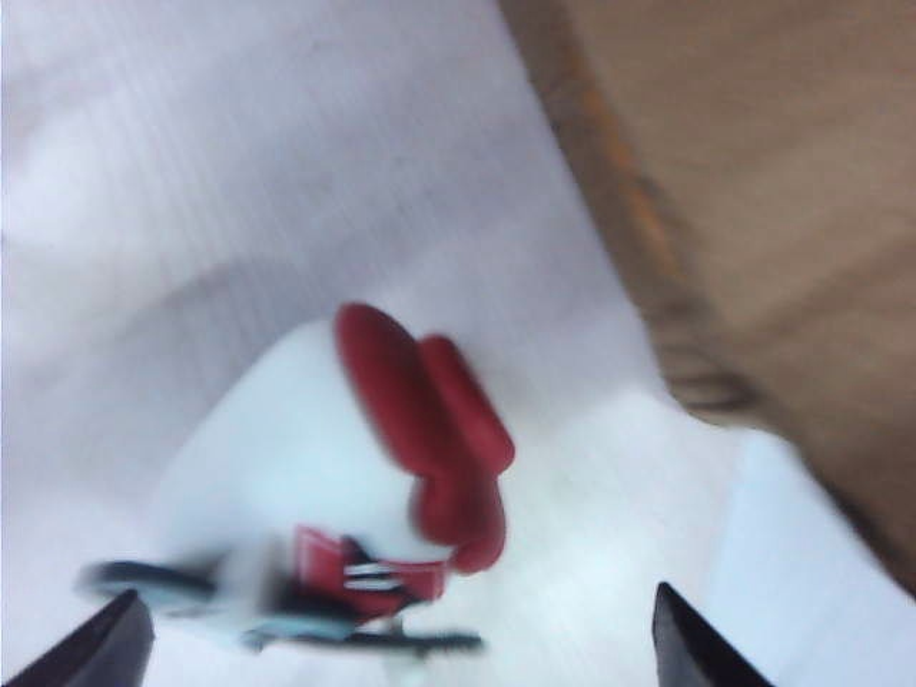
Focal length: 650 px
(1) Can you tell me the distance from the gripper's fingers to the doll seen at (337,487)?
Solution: The fingertips are 28 mm from the doll seen at (337,487).
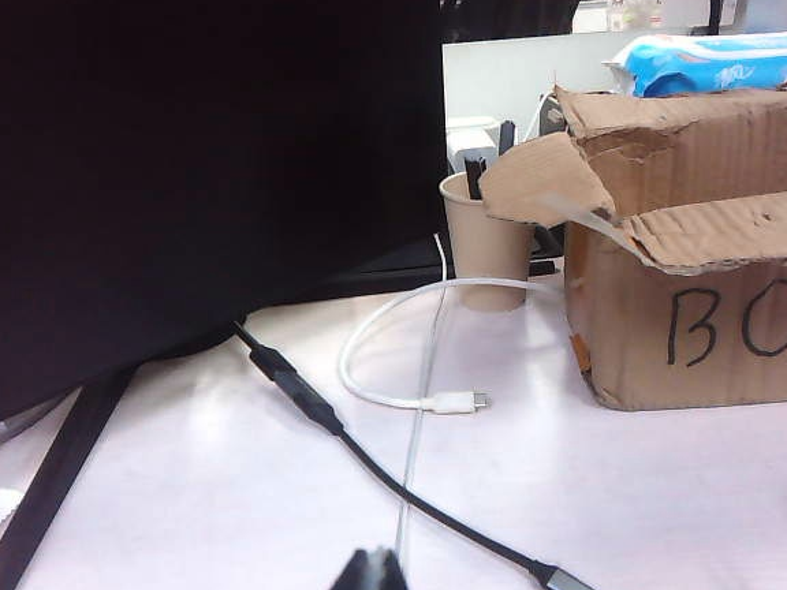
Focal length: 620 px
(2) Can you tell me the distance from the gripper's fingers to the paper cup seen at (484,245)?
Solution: The fingertips are 369 mm from the paper cup seen at (484,245).
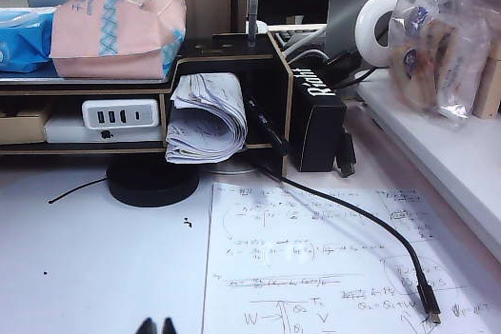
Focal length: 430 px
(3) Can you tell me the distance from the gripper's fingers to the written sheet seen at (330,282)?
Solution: The fingertips are 271 mm from the written sheet seen at (330,282).
